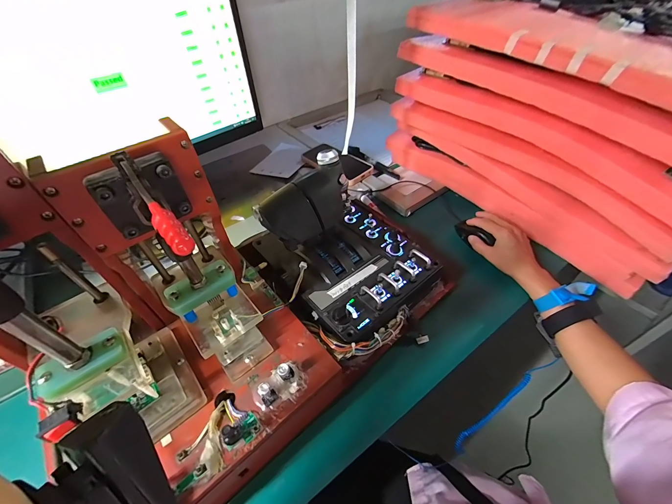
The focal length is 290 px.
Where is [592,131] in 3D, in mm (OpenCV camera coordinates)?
(325, -152, 368)

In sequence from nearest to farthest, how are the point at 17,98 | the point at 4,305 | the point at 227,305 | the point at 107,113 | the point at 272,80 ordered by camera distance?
the point at 4,305
the point at 227,305
the point at 17,98
the point at 107,113
the point at 272,80

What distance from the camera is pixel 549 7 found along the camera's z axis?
1.476 feet

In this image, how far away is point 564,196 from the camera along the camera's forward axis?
422 mm

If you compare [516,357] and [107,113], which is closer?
[107,113]

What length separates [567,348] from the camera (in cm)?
38.7

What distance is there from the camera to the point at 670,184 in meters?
0.340

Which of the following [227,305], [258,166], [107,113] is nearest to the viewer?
[227,305]

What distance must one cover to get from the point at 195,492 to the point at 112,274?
201 mm

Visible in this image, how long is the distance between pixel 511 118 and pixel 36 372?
0.608 m

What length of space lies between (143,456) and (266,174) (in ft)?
1.910

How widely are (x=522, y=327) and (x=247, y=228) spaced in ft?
2.108

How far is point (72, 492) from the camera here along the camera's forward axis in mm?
134

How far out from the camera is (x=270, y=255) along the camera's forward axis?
437 mm

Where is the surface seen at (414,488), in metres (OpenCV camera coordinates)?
(0.125, 0.379, 0.467)

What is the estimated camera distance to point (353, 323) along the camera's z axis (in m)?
0.340

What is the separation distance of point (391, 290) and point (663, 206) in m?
0.328

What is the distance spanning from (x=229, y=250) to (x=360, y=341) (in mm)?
185

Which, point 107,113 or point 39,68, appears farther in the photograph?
point 107,113

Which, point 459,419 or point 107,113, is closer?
point 107,113

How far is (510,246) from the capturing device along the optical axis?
0.442m

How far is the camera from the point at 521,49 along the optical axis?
380mm

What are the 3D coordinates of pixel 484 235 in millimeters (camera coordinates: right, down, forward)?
(244, -28, 480)
